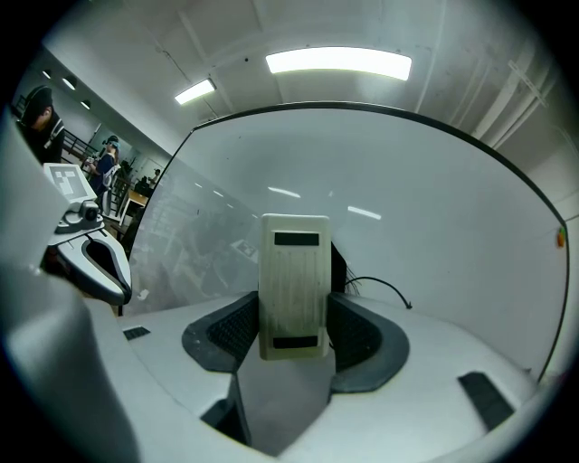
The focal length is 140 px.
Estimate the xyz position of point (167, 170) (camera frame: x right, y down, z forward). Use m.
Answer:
(-0.463, -0.213, 0.390)

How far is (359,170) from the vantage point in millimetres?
144

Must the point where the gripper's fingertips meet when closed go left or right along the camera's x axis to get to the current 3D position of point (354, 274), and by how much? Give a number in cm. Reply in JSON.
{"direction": "right", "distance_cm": 6.4}

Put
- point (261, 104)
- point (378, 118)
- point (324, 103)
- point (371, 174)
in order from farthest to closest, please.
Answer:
point (261, 104) > point (324, 103) > point (378, 118) > point (371, 174)

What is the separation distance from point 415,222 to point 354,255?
0.072 m

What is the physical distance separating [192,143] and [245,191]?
0.407 metres

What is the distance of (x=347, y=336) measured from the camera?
0.064m

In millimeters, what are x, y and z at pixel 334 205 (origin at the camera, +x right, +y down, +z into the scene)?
(46, -23, 141)

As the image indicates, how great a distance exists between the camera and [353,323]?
0.062m

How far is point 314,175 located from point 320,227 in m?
0.090

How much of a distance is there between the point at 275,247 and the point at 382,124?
231mm

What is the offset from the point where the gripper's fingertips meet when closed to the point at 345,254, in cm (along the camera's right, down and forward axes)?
(5.8, -2.7, 1.7)

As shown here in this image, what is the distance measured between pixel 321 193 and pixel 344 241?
0.198 ft

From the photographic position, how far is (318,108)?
20.5 centimetres

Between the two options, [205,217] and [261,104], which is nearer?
[205,217]

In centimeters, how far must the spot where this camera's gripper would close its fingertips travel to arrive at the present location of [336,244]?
6.6

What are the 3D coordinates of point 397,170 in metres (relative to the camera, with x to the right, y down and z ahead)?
(0.123, -0.065, 0.128)

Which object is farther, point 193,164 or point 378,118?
point 193,164

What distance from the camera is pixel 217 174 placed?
0.232 meters

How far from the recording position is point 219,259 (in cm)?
17.0

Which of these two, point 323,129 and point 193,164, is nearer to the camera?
point 323,129

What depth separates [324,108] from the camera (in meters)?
0.202

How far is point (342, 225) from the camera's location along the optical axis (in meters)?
0.132

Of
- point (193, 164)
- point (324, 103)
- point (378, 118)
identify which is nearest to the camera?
point (378, 118)

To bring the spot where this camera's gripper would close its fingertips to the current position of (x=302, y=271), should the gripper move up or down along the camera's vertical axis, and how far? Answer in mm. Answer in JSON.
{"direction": "up", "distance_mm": 22}

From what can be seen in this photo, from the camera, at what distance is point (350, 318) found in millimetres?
65

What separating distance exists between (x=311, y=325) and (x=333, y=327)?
16 mm
